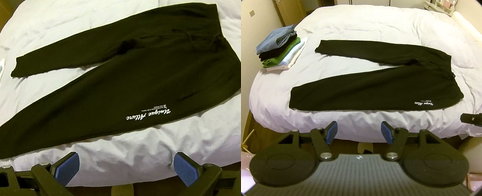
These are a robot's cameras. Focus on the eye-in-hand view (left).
Query: Could you work out the distance between the surface at x=136, y=172 and the surface at x=121, y=148? Round it.
Result: about 3in
Query: How long would a straight line from the surface at x=47, y=124 to the surface at x=26, y=161 be? Round it.
Result: about 6in
Query: Which of the surface at x=121, y=148 or the surface at x=35, y=151 is the shorter distance from the camera?
Result: the surface at x=121, y=148
Query: Range to the surface at x=160, y=131? Round it.
Result: about 16in
Query: Estimate the distance between the camera and the surface at x=26, y=161. Round it.
Result: about 19in
Query: Less than 40in from the camera: is that where the surface at x=91, y=122 is?
Result: yep
